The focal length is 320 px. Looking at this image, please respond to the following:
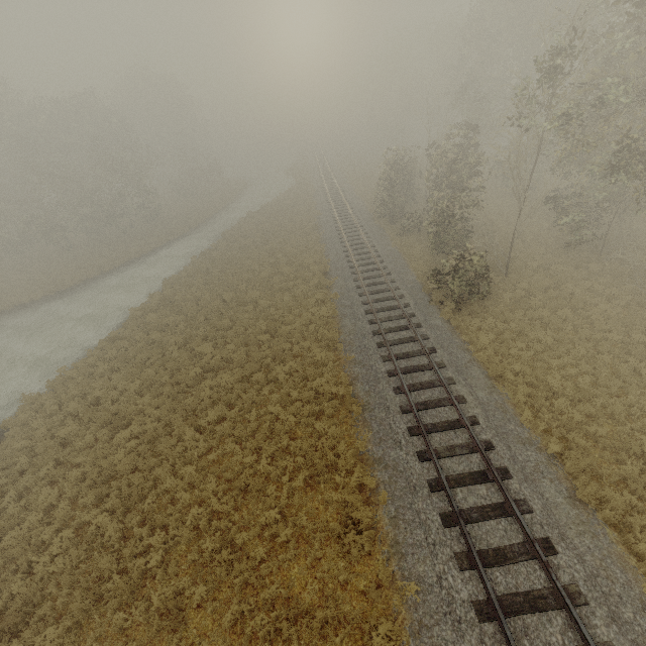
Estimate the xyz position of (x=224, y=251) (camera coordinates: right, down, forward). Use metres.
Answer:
(-9.19, -6.64, 30.16)

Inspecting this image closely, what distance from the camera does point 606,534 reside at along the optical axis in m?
8.48

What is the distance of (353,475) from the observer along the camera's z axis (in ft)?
35.7

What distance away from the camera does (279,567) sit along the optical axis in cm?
938

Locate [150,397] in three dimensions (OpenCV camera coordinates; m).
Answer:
(-8.39, 3.62, 15.75)

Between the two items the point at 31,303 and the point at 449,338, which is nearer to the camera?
the point at 449,338

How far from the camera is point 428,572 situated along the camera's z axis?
8320 millimetres

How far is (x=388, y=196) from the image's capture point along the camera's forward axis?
28156 millimetres

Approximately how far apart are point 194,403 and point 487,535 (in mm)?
12103

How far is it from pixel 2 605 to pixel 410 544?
1197 cm

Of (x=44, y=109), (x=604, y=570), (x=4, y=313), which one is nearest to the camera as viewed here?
(x=604, y=570)

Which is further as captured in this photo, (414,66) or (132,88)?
(414,66)

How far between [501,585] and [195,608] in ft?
26.4

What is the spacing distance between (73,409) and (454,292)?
2008 cm

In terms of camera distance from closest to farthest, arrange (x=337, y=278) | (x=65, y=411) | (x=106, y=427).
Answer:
(x=106, y=427), (x=65, y=411), (x=337, y=278)

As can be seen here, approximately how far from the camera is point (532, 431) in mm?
11219

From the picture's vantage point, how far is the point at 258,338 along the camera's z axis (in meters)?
17.9

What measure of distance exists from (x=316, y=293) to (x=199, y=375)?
29.5 ft

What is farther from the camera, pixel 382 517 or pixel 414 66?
pixel 414 66

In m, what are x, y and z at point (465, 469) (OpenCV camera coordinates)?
(4.49, 4.62, 10.16)
